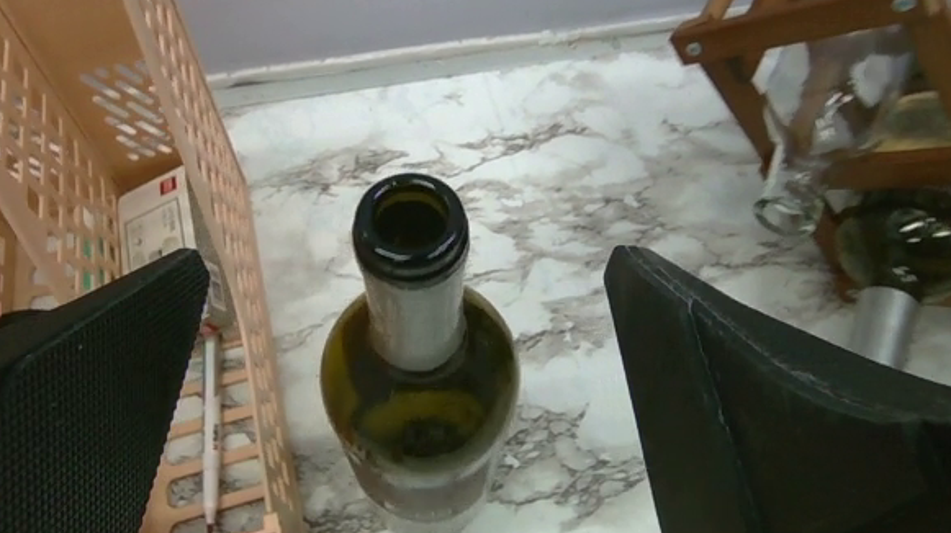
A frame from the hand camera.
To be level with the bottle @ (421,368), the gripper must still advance 1.2 cm.
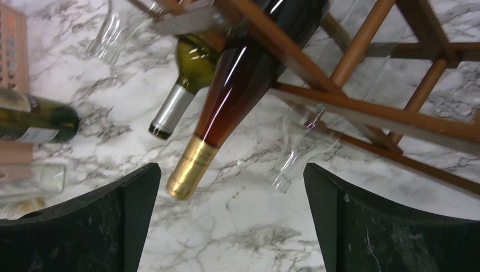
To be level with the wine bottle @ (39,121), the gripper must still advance 16.7 cm.
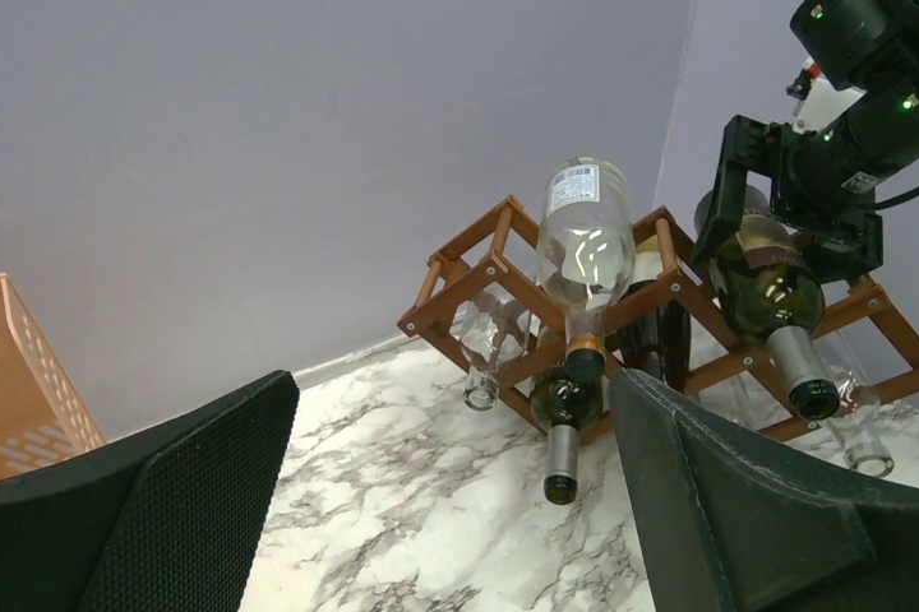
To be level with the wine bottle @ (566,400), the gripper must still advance 19.4 cm.
